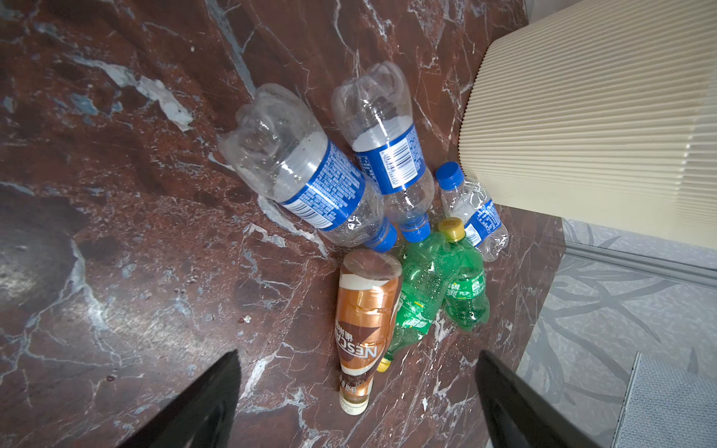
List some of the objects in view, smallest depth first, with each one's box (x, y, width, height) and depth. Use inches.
- clear plastic bottle: [218, 84, 179, 168], 5.5 in
- clear plastic bottle: [332, 61, 103, 181], 7.2 in
- brown Nescafe bottle: [335, 249, 67, 166], 8.2 in
- beige ribbed lampshade: [459, 0, 258, 248], 8.9 in
- green plastic bottle: [377, 232, 82, 140], 10.6 in
- clear plastic bottle: [436, 162, 73, 100], 12.8 in
- green plastic bottle: [438, 217, 52, 114], 13.1 in

